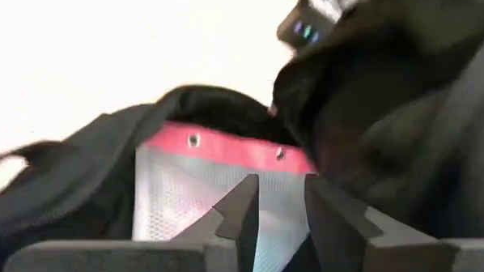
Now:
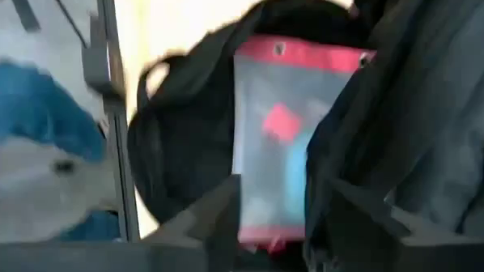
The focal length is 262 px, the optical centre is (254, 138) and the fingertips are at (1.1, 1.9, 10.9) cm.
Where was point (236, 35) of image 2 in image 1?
[148, 119]
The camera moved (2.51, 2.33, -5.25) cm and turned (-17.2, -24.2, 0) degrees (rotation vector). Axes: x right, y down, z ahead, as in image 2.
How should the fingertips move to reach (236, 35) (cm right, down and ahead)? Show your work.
Match in image 1: (148, 119)
Lens distortion: small
Without the rotation = (148, 119) rotated by (17.2, 24.2, 0) degrees = (262, 39)
Parallax in x = 262 − 236 = 26 px
Pixels from centre = 262 − 254 = 8 px
Depth = (focal length × move right − pixels from centre × move ahead) ÷ parallax = (262 × 2.51 − 8 × (-5.25)) ÷ 26 = (657.62 − (-42)) ÷ 26 = 699.62 ÷ 26 = 26.9 cm
Right of the camera = (x − centre x) × depth ÷ focal length = (236 − 254) × 26.9 ÷ 262 = -1.8 cm
Down from the camera = (y − centre y) × depth ÷ focal length = (35 − 138) × 26.9 ÷ 262 = -10.6 cm
Offset = (right, down, depth) − fingertips = (-1.8, -10.6, 26.9) − (1.1, 1.9, 10.9) = (-2.9, -12.5, 16.0) cm
Between the fingers? no
